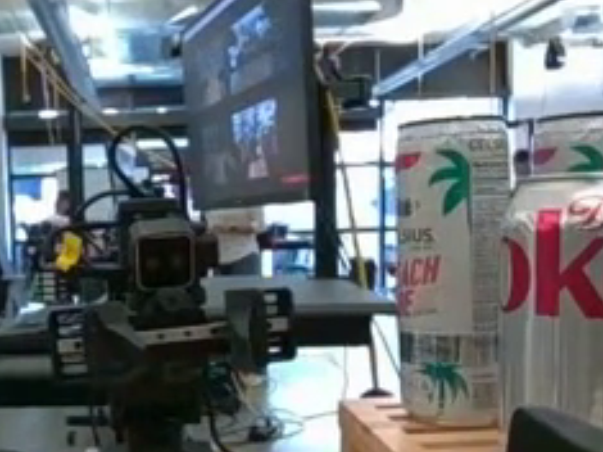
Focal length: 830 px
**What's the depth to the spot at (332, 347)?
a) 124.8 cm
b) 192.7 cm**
a) 124.8 cm

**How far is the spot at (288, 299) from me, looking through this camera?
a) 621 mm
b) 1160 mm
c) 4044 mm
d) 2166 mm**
a) 621 mm

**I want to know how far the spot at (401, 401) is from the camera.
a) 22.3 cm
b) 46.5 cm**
b) 46.5 cm

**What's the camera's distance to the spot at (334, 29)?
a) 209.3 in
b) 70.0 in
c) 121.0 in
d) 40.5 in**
a) 209.3 in

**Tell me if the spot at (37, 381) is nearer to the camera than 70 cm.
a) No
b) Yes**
a) No

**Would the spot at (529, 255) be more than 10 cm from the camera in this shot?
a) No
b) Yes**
b) Yes

